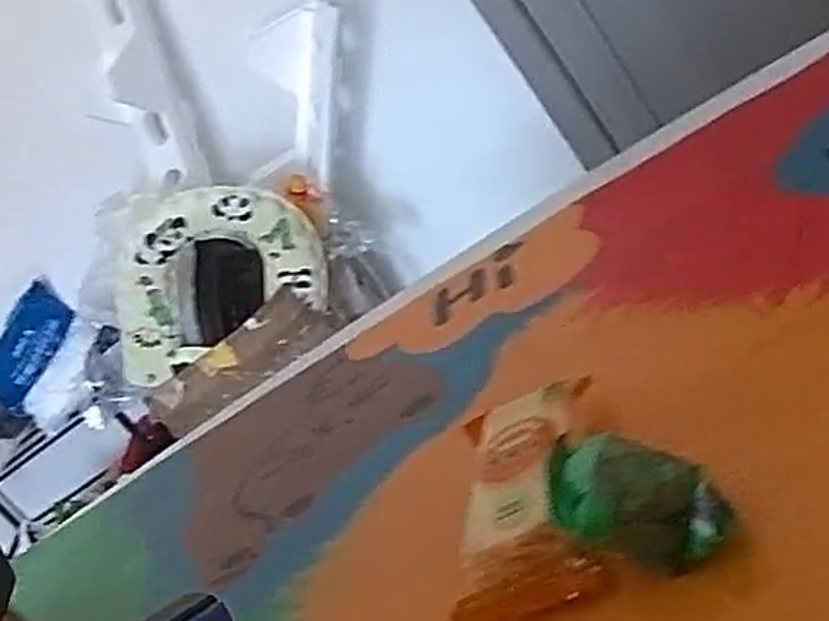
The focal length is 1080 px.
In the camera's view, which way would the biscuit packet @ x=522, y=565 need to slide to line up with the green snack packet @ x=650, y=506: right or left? right
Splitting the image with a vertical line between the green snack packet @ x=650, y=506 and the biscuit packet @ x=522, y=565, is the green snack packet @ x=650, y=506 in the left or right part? right
